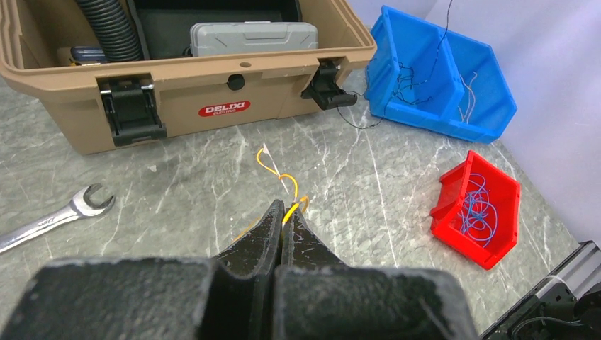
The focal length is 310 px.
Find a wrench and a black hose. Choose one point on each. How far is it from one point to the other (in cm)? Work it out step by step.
Wrench: at (53, 219), depth: about 37.1 cm
Black hose: at (107, 29), depth: about 38.6 cm
Offset in the image plane: about 24.6 cm
Depth offset = 38.6 - 37.1 = 1.5 cm
Total distance = sqrt(offset in the image plane^2 + depth offset^2) = sqrt(24.6^2 + 1.5^2) = 24.6 cm
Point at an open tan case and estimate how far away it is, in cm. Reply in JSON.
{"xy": [184, 95], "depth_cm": 38.6}
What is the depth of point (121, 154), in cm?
43.9
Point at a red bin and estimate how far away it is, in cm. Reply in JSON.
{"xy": [446, 193], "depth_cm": 58.0}
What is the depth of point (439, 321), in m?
0.03
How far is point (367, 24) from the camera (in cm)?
80.6
